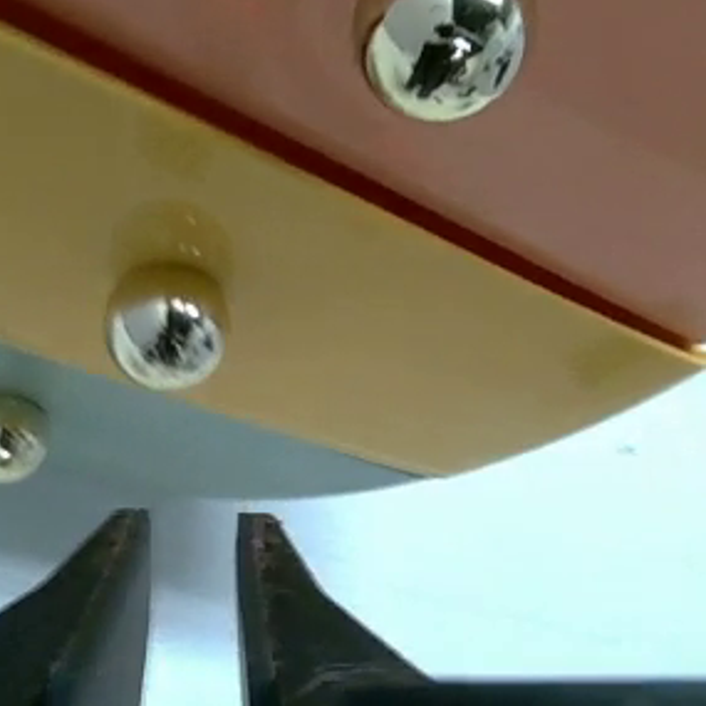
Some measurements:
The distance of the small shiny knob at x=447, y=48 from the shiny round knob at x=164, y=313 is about 7 cm.
